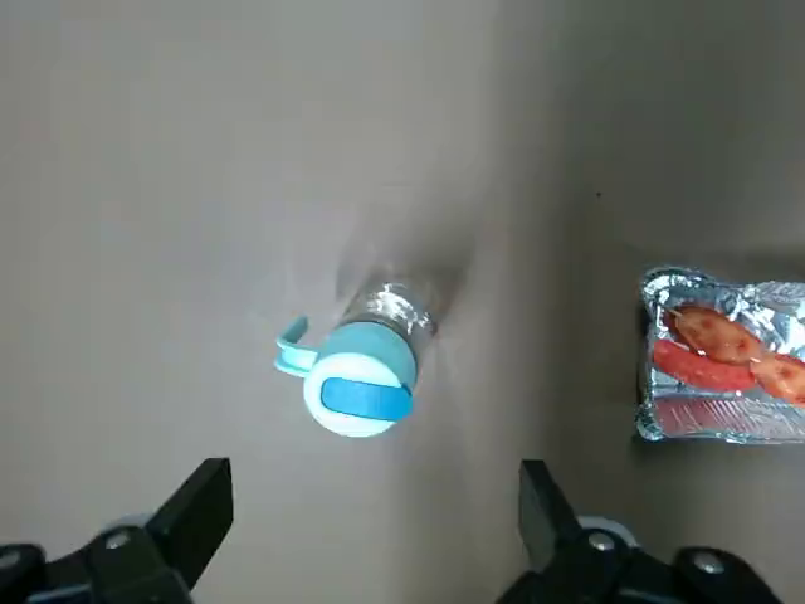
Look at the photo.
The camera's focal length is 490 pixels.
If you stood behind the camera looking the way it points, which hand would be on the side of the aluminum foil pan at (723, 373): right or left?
right
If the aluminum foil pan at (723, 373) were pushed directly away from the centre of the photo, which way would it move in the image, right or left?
right
